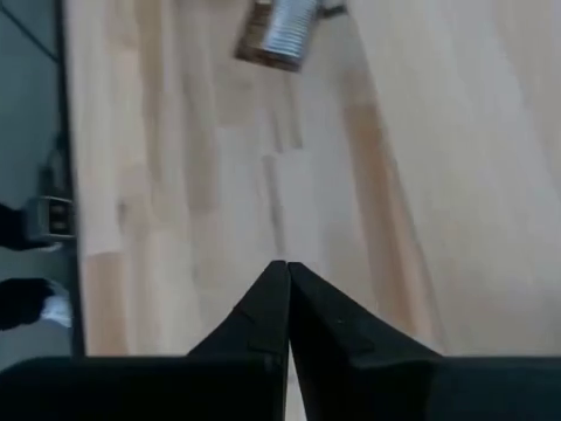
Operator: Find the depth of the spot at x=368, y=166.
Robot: 38.2 cm.
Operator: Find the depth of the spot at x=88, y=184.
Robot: 43.1 cm.
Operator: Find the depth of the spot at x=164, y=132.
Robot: 42.4 cm.
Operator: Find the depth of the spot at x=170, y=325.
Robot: 39.4 cm.
